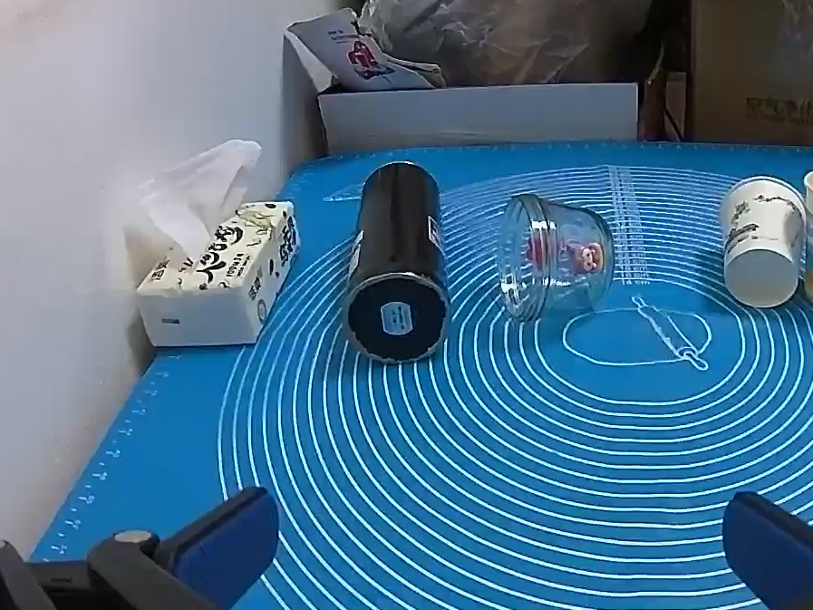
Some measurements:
Would someone who claims the white paper cup seen at <761, 215> lies right of the image centre be mistaken?
Answer: no
In a pixel editor, which arrow, right or left, would you hold to drag a marker placed on the black cylindrical cup seen at <399, 280> over to the white paper cup seen at <761, 215>?
Answer: right
